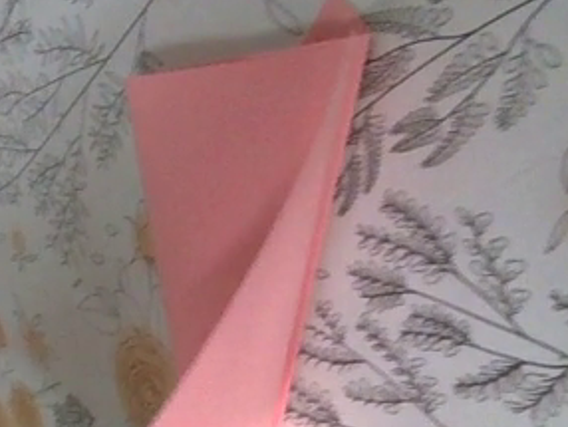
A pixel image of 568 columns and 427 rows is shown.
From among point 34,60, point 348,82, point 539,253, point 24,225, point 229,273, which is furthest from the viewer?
point 24,225

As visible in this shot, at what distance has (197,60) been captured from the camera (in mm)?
201

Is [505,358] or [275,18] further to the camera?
[275,18]

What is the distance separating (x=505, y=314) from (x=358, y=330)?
0.126 feet

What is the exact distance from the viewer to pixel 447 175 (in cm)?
15.5

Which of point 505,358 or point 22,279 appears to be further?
point 22,279

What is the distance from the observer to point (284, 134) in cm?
18.1

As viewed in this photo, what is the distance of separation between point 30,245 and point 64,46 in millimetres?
82

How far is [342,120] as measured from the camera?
169 millimetres

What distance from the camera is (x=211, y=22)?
19.4cm

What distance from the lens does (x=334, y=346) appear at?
18.5 cm

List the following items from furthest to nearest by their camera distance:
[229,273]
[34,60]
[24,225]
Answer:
[24,225] > [34,60] > [229,273]

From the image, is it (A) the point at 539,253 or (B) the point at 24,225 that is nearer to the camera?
(A) the point at 539,253

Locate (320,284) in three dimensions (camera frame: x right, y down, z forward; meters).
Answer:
(0.008, 0.017, 0.184)

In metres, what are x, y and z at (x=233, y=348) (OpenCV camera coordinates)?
(-0.013, 0.033, 0.188)

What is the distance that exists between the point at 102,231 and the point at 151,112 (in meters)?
0.054

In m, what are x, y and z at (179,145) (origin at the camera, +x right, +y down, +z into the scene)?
(-0.028, -0.018, 0.207)

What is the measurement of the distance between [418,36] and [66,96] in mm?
135

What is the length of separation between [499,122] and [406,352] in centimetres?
5.5

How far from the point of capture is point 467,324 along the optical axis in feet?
0.518

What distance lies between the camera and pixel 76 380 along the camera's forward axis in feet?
0.934

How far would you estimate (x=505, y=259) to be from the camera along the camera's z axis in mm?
149

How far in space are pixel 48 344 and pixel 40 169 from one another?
0.233 ft
